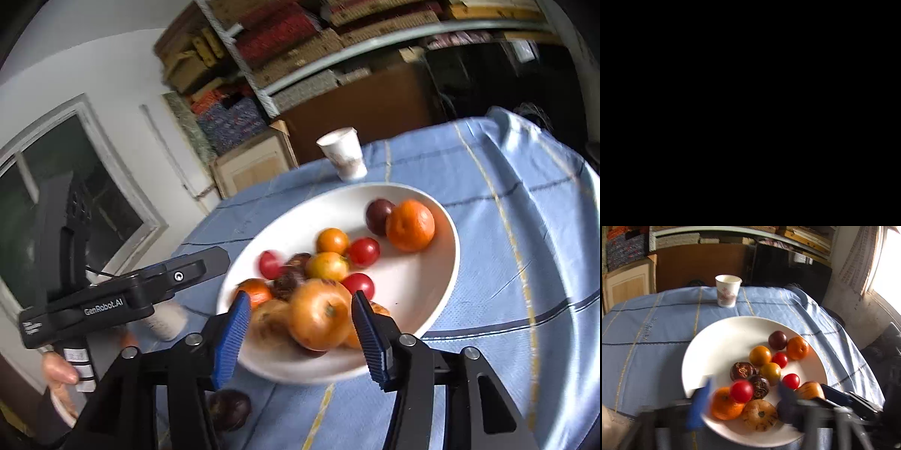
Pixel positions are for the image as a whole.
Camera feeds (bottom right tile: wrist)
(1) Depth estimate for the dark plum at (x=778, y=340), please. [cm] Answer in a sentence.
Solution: Its depth is about 25 cm.
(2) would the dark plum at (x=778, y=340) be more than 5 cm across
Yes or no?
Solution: no
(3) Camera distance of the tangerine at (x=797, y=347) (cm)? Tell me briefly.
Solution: About 23 cm.
